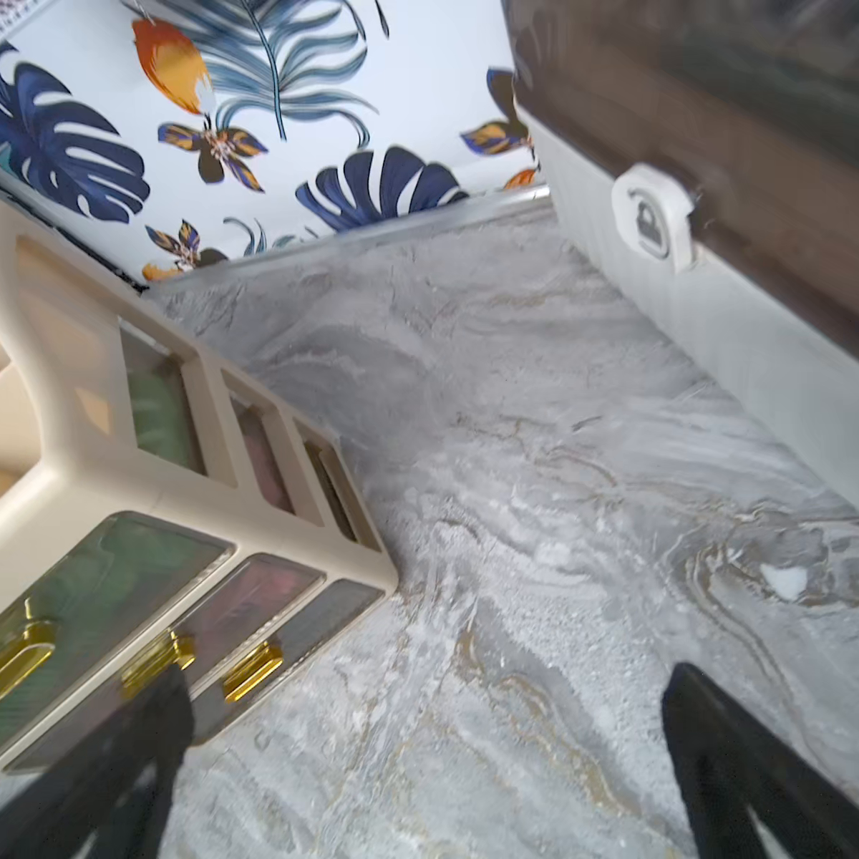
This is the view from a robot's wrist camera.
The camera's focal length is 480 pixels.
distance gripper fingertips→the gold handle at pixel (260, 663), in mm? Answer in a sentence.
The gold handle at pixel (260, 663) lies roughly 270 mm from the fingertips.
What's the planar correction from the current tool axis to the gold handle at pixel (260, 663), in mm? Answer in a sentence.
The alignment correction needed for the gold handle at pixel (260, 663) in gripper coordinates is 116 mm left and 189 mm down.
